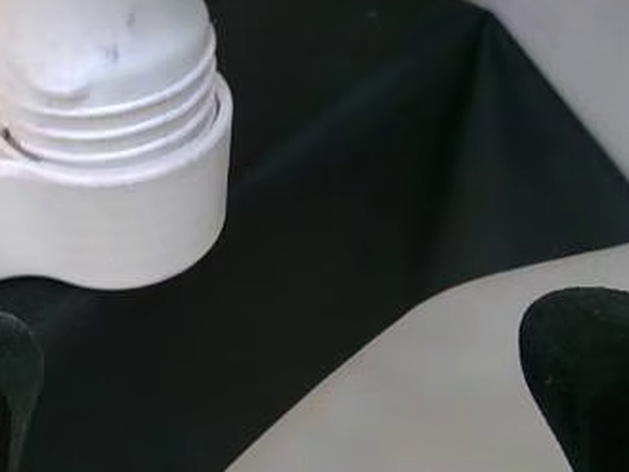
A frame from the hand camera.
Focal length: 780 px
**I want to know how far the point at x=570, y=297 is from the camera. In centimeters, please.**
Depth: 10.3 centimeters.

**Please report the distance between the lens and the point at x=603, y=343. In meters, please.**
Close to 0.091 meters.

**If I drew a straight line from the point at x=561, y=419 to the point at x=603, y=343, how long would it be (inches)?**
~0.4 inches

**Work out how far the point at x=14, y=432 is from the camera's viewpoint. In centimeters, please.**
That's 8.5 centimeters.

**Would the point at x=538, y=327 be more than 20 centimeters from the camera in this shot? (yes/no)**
No.

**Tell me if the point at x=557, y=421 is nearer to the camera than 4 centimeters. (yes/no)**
No.

